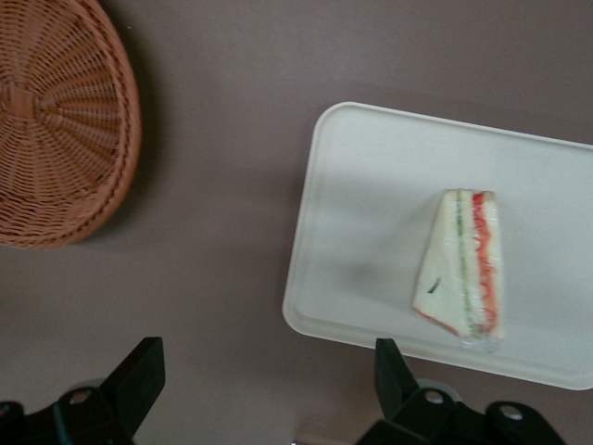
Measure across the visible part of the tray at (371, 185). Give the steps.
Actual size ≈ 27.0 cm
Edge pixels: (434, 360), (477, 125)
Apparent size = √((477 − 434)² + (360 − 125)²) = 239 px
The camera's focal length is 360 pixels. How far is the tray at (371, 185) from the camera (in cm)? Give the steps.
Depth = focal length × actual size / apparent size = 360 × 27.0 / 239 = 40.7 cm
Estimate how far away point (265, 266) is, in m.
0.417
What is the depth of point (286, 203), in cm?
39.1
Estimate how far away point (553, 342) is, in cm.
40.4
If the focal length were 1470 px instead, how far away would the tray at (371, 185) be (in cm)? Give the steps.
Depth = focal length × actual size / apparent size = 1470 × 27.0 / 239 = 166.1 cm
